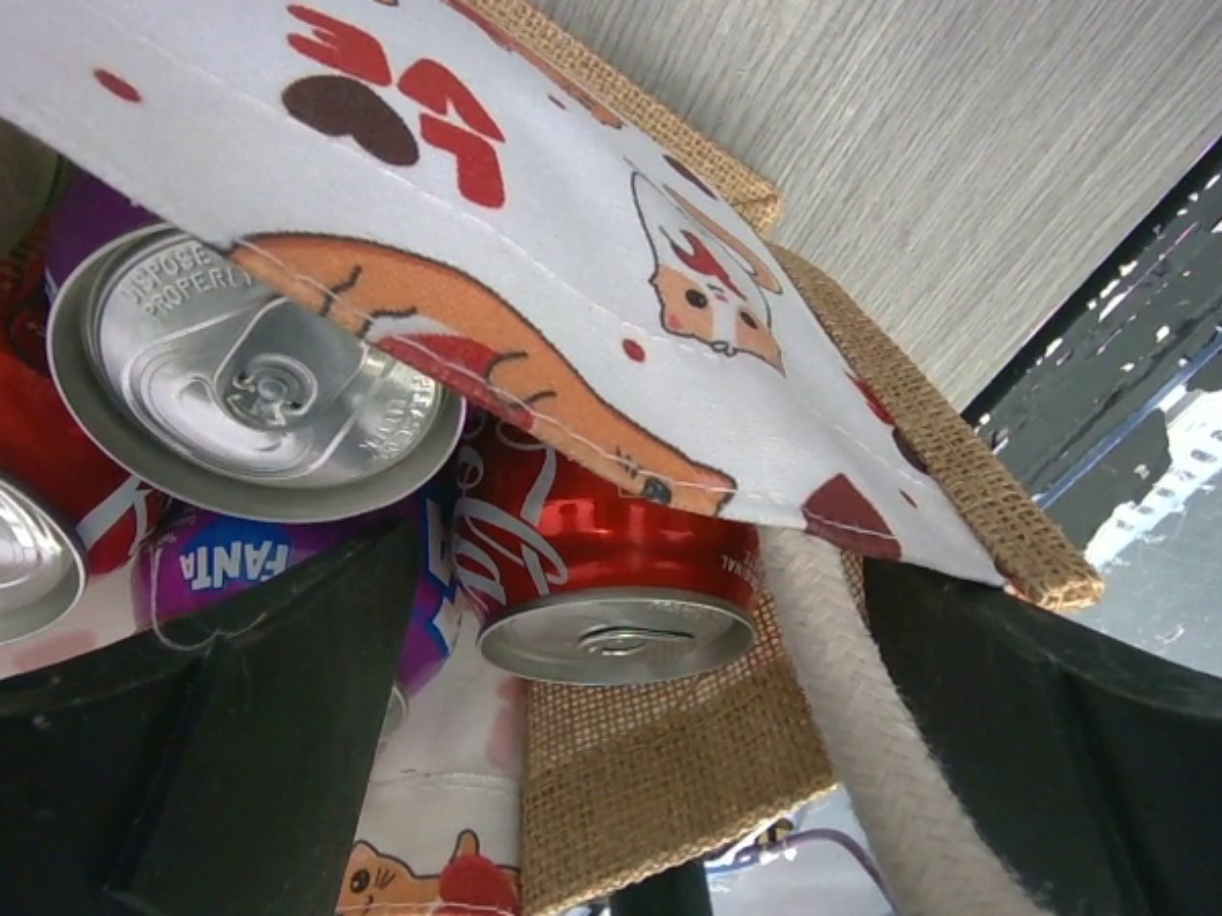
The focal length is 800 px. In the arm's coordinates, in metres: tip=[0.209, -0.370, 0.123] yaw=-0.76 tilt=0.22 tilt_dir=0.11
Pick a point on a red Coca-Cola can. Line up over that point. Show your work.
Red Coca-Cola can: at (596, 584)
Spot straight below the gripper: (590, 252)
Gap right in the image ≈ -0.010 m
Gap up in the image ≈ 0.008 m (as if seen from straight overhead; perspective puts the point's pixel below the landing spot)
Image right, in the arm's axes = (cos(yaw), sin(yaw)) = (cos(-0.76), sin(-0.76)) = (0.725, -0.689)
Image up, in the arm's axes = (-sin(yaw), cos(yaw)) = (0.689, 0.725)
Move = gap right · image right + gap up · image up = -0.010 · (0.725, -0.689) + 0.008 · (0.689, 0.725) = (-0.002, 0.013) m
Goal = tip + move = (0.209, -0.370) + (-0.002, 0.013) = (0.207, -0.357) m
Distance to move = √((-0.002)² + 0.013²) = 0.013 m
Lined up to begin with (within 0.02 m)? 0.013 < 0.02, so yes
